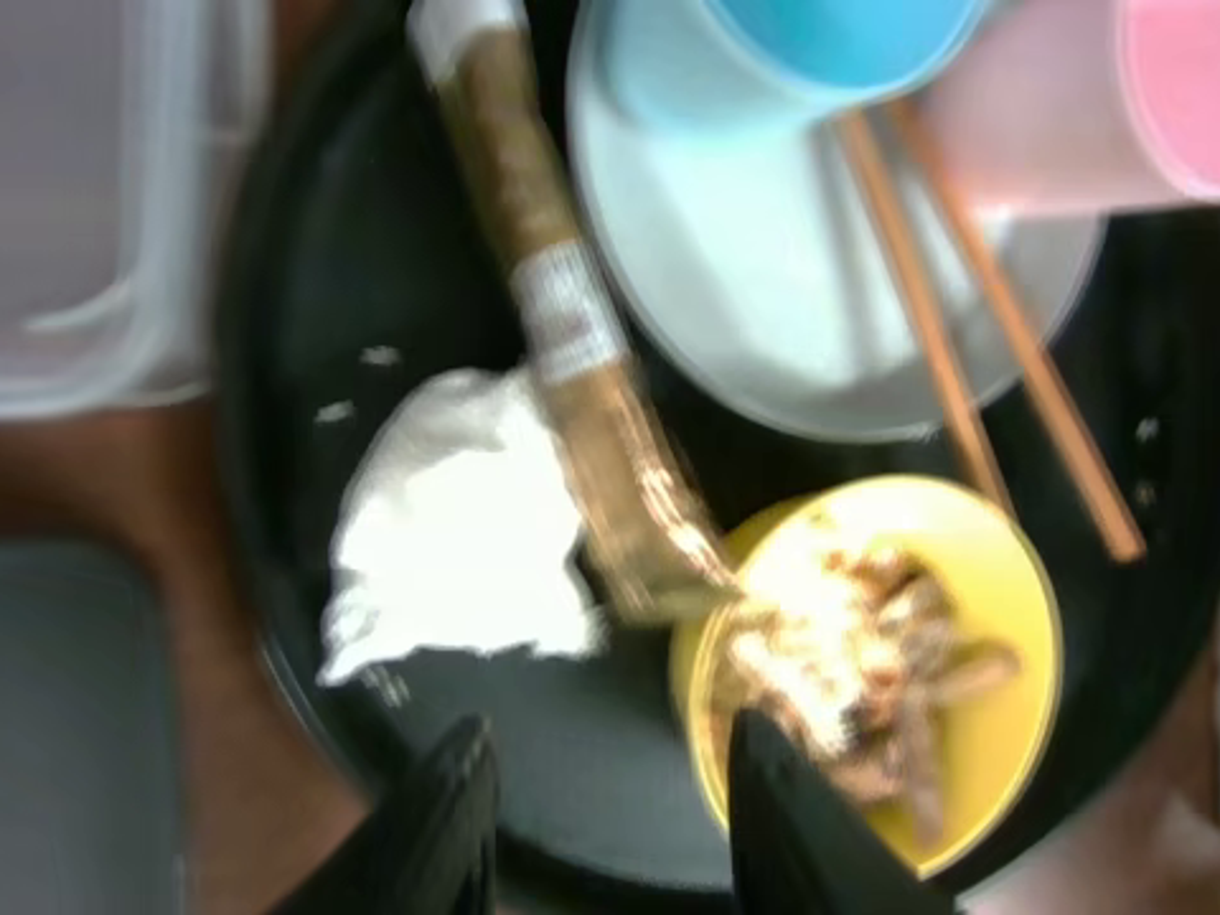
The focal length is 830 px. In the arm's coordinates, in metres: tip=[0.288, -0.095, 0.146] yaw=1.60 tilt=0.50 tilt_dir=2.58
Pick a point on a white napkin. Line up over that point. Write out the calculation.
White napkin: pixel (456, 532)
Where the gripper would land: (473, 566)
Error right in the image: about -0.005 m
Error up in the image: about 0.009 m
Image right, in the arm's axes = (cos(yaw), sin(yaw)) = (cos(1.60), sin(1.60)) = (-0.029, 1.000)
Image up, in the arm's axes = (-sin(yaw), cos(yaw)) = (-1.000, -0.029)
Move = error right * image right + error up * image up = -0.005 * (-0.029, 1.000) + 0.009 * (-1.000, -0.029) = (-0.009, -0.005) m
New position = tip + move = (0.288, -0.095) + (-0.009, -0.005) = (0.279, -0.100) m
Distance to move = sqrt((-0.009)^2 + (-0.005)^2) = 0.010 m
Lined up to begin with (within 0.02 m)? 0.010 < 0.02, so yes
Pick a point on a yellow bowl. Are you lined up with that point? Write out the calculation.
Yellow bowl: pixel (936, 519)
Where the gripper would land: (473, 566)
Error right in the image: about 0.146 m
Error up in the image: about 0.008 m
Image right, in the arm's axes = (cos(yaw), sin(yaw)) = (cos(1.60), sin(1.60)) = (-0.029, 1.000)
Image up, in the arm's axes = (-sin(yaw), cos(yaw)) = (-1.000, -0.029)
Move = error right * image right + error up * image up = 0.146 * (-0.029, 1.000) + 0.008 * (-1.000, -0.029) = (-0.012, 0.146) m
New position = tip + move = (0.288, -0.095) + (-0.012, 0.146) = (0.276, 0.051) m
Distance to move = sqrt((-0.012)^2 + 0.146^2) = 0.146 m
Lined up (within 0.02 m)? 0.146 >= 0.02, so no
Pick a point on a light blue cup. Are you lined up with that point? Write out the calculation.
Light blue cup: pixel (723, 64)
Where the gripper would land: (473, 566)
Error right in the image: about 0.047 m
Error up in the image: about 0.116 m
Image right, in the arm's axes = (cos(yaw), sin(yaw)) = (cos(1.60), sin(1.60)) = (-0.029, 1.000)
Image up, in the arm's axes = (-sin(yaw), cos(yaw)) = (-1.000, -0.029)
Move = error right * image right + error up * image up = 0.047 * (-0.029, 1.000) + 0.116 * (-1.000, -0.029) = (-0.117, 0.044) m
New position = tip + move = (0.288, -0.095) + (-0.117, 0.044) = (0.171, -0.051) m
Distance to move = sqrt((-0.117)^2 + 0.044^2) = 0.125 m
Lined up (within 0.02 m)? 0.125 >= 0.02, so no
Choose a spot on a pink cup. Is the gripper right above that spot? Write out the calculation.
Pink cup: pixel (1117, 102)
Where the gripper would land: (473, 566)
Error right in the image: about 0.145 m
Error up in the image: about 0.117 m
Image right, in the arm's axes = (cos(yaw), sin(yaw)) = (cos(1.60), sin(1.60)) = (-0.029, 1.000)
Image up, in the arm's axes = (-sin(yaw), cos(yaw)) = (-1.000, -0.029)
Move = error right * image right + error up * image up = 0.145 * (-0.029, 1.000) + 0.117 * (-1.000, -0.029) = (-0.121, 0.142) m
New position = tip + move = (0.288, -0.095) + (-0.121, 0.142) = (0.167, 0.047) m
Distance to move = sqrt((-0.121)^2 + 0.142^2) = 0.187 m
Lined up (within 0.02 m)? 0.187 >= 0.02, so no
